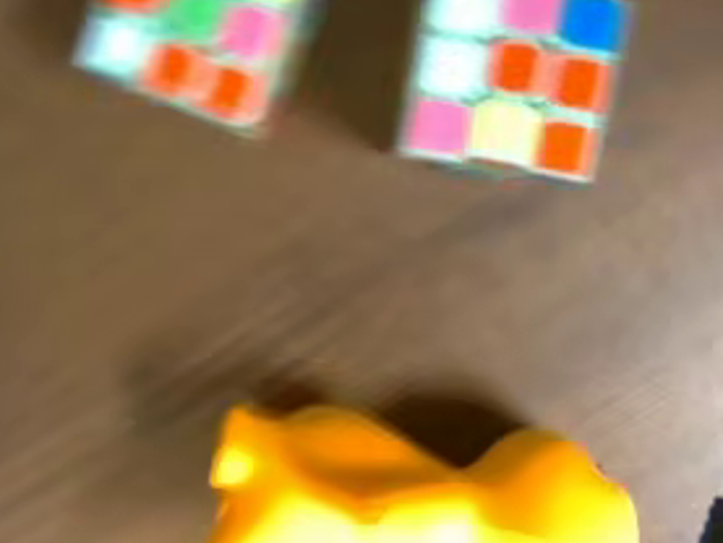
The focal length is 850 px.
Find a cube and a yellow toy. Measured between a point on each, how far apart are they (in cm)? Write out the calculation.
Cube: at (204, 6), depth ~ 25.6 cm
Yellow toy: at (499, 541), depth ~ 25.0 cm
Difference in the image plane ~ 18.2 cm
Depth difference = 25.6 - 25.0 = 0.6 cm
Total distance = sqrt(difference in the image plane**2 + depth difference**2) = sqrt(18.2**2 + 0.6**2) = 18.2 cm
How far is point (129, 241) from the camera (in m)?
0.321
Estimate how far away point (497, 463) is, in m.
0.274
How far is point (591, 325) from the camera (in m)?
0.305
